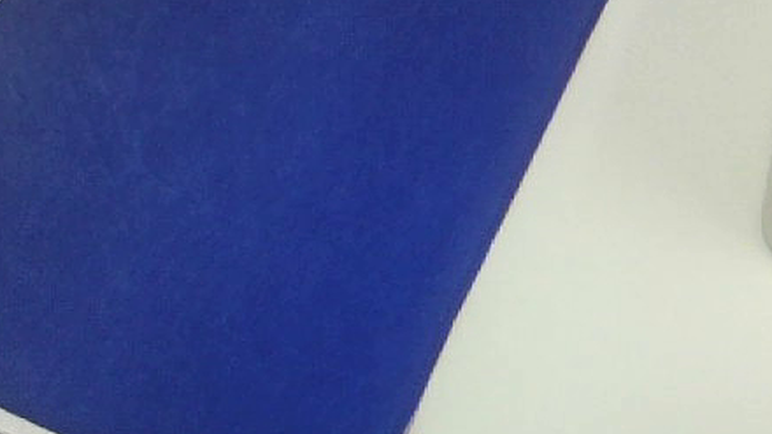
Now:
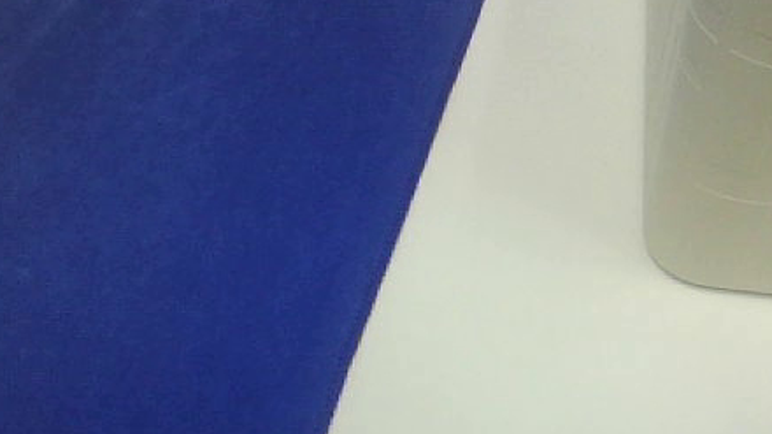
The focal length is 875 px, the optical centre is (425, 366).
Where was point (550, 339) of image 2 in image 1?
[648, 314]
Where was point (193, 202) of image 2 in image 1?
[327, 137]
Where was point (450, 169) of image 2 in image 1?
[575, 125]
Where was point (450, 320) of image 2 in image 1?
[555, 284]
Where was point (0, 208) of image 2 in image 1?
[152, 124]
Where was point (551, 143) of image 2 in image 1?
[681, 106]
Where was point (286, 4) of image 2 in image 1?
out of view
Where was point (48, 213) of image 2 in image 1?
[194, 134]
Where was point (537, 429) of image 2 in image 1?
[624, 402]
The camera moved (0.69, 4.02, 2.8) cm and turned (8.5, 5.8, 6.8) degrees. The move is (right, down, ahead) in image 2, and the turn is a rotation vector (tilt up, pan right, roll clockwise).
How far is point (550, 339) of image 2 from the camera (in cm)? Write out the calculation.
In image 1: (648, 314)
Lens distortion: small
With the camera's turn undone = (648, 314) rotated by (-8.5, -5.8, -6.8) degrees = (556, 423)
Parallax in y = 423 − 339 = 84 px
Pixels from centre = 423 − 366 = 57 px
Depth = (focal length × move down − pixels from centre × move ahead) ÷ parallax = (875 × 4.02 − 57 × 2.8) ÷ 84 = (3517.5 − 159.6) ÷ 84 = 3357.9 ÷ 84 = 40.0 cm
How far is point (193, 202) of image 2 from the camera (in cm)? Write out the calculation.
In image 1: (327, 137)
Lens distortion: small
With the camera's turn undone = (327, 137) rotated by (-8.5, -5.8, -6.8) degrees = (221, 287)
Parallax in y = 287 − 202 = 85 px
Pixels from centre = 287 − 366 = -79 px
Depth = (focal length × move down − pixels from centre × move ahead) ÷ parallax = (875 × 4.02 − (-79) × 2.8) ÷ 85 = (3517.5 − (-221.2)) ÷ 85 = 3738.7 ÷ 85 = 44.0 cm
